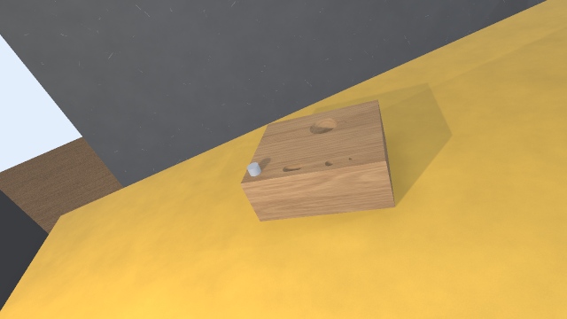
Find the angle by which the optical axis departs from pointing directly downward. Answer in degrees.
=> 59 degrees
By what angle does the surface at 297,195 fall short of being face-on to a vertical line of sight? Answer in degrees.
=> 90 degrees
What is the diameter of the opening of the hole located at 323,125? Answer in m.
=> 0.036 metres
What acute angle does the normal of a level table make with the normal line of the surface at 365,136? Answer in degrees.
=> 0 degrees
